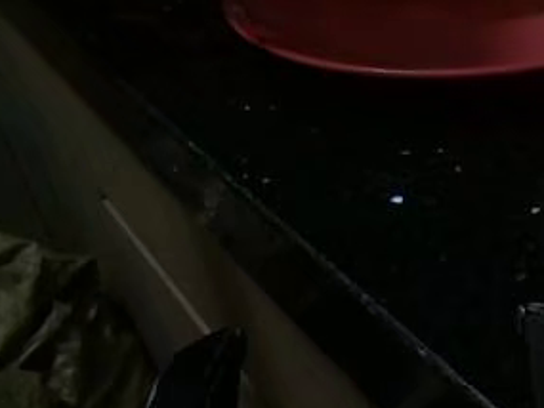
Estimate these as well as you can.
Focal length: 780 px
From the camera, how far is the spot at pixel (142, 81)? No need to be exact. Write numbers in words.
twelve inches
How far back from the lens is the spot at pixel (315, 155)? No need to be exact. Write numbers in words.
nine inches
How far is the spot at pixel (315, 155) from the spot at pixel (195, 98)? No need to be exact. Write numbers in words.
three inches
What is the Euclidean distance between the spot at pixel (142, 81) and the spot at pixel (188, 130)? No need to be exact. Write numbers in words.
two inches
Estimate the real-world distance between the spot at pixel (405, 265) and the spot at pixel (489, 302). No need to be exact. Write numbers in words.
one inch
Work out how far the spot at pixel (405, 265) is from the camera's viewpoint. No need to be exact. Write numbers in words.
seven inches
